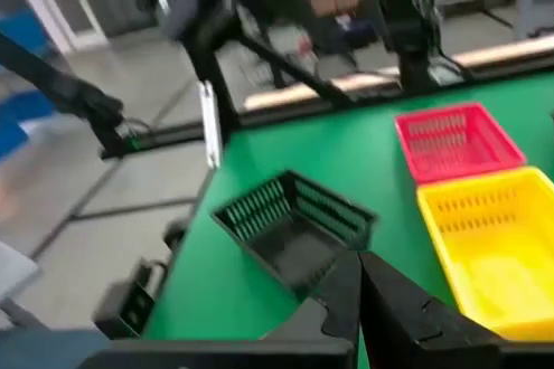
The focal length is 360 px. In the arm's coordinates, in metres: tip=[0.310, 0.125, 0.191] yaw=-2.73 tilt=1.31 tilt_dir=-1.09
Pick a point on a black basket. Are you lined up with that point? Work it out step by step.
Black basket: pixel (292, 228)
Where the gripper would land, going straight down: below the image
Offset right in the image ≈ -0.095 m
Offset up in the image ≈ 0.249 m
Image right, in the arm's axes = (cos(yaw), sin(yaw)) = (cos(-2.73), sin(-2.73)) = (-0.916, -0.400)
Image up, in the arm's axes = (-sin(yaw), cos(yaw)) = (0.400, -0.916)
Move = offset right × image right + offset up × image up = -0.095 × (-0.916, -0.400) + 0.249 × (0.400, -0.916) = (0.187, -0.190) m
New position = tip + move = (0.310, 0.125) + (0.187, -0.190) = (0.497, -0.065) m
Distance to move = √(0.187² + (-0.190)²) = 0.267 m
Lined up (within 0.02 m)? 0.267 ≥ 0.02, so no
